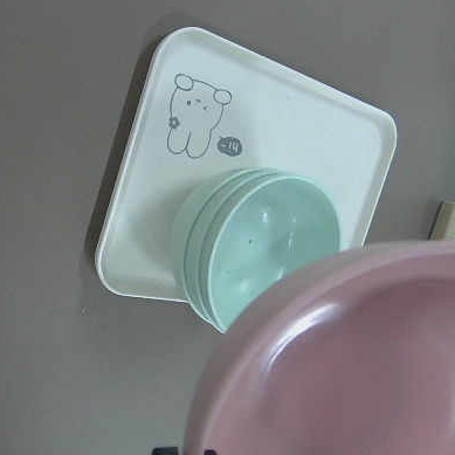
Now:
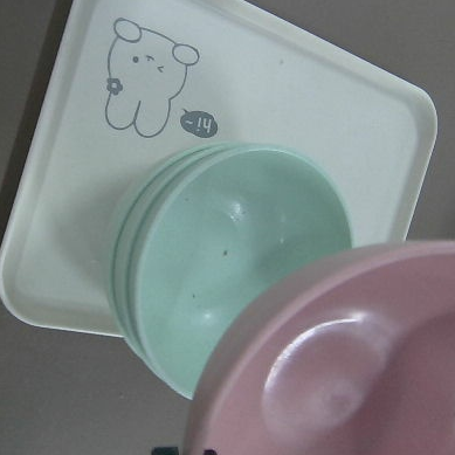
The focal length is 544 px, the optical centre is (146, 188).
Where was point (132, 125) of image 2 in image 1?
[185, 150]
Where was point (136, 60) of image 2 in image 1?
[189, 103]
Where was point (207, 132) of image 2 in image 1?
[235, 152]
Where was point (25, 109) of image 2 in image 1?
[115, 143]
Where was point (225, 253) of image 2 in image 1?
[250, 241]
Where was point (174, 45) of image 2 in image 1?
[215, 90]
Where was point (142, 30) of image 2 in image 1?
[193, 82]
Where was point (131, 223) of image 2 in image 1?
[200, 228]
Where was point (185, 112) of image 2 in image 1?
[220, 138]
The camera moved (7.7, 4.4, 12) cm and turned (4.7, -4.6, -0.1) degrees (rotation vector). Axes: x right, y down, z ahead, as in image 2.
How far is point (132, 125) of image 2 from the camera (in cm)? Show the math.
In image 1: (185, 150)
Lens distortion: small
Without the rotation = (185, 150) rotated by (-4.7, 4.6, 0.1) degrees = (229, 195)
Parallax in x = 229 - 132 = 97 px
Pixels from centre = 229 - 146 = 83 px
Depth = (focal length * move right - pixels from centre * move ahead) / parallax = (544 * 7.7 - 83 * 12) / 97 = (4188.8 - 996) / 97 = 3192.8 / 97 = 32.9 cm
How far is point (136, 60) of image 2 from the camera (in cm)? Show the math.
In image 1: (189, 103)
Lens distortion: small
Without the rotation = (189, 103) rotated by (-4.7, 4.6, 0.1) degrees = (233, 148)
Parallax in x = 233 - 136 = 97 px
Pixels from centre = 233 - 146 = 87 px
Depth = (focal length * move right - pixels from centre * move ahead) / parallax = (544 * 7.7 - 87 * 12) / 97 = (4188.8 - 1044) / 97 = 3144.8 / 97 = 32.4 cm
